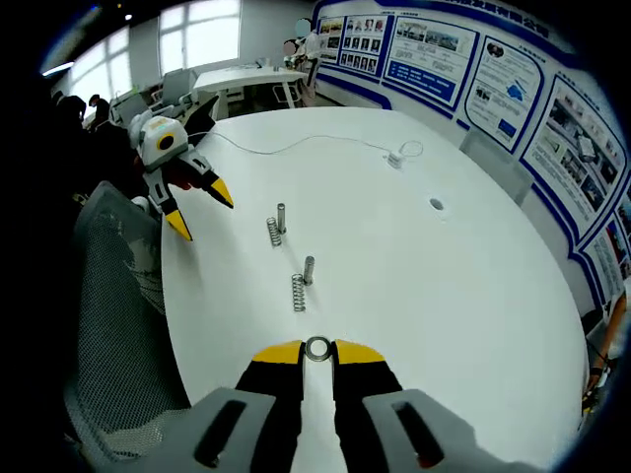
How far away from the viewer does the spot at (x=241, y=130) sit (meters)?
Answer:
0.584 m
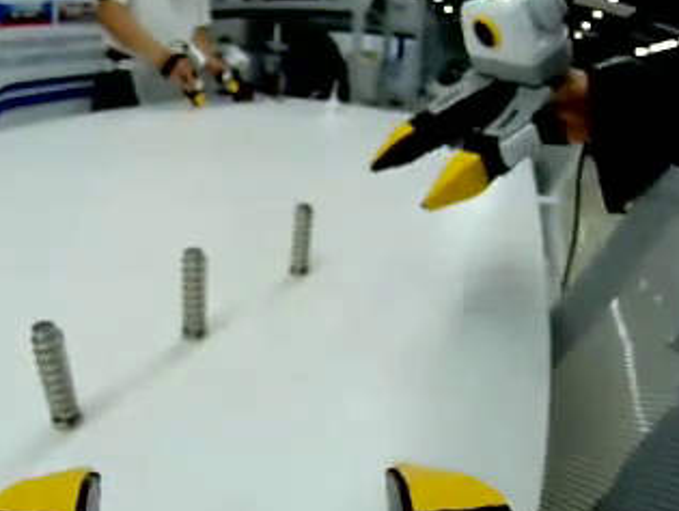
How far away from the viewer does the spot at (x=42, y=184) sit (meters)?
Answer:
0.517 m
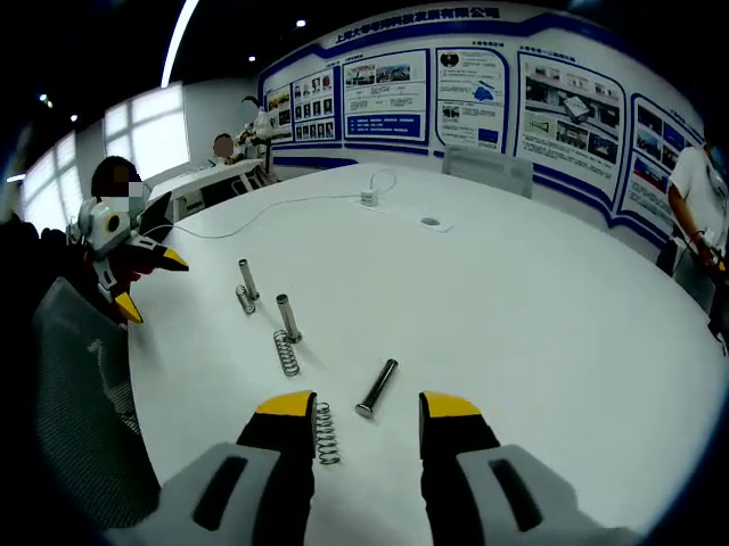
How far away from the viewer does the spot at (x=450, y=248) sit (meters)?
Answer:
0.405 m
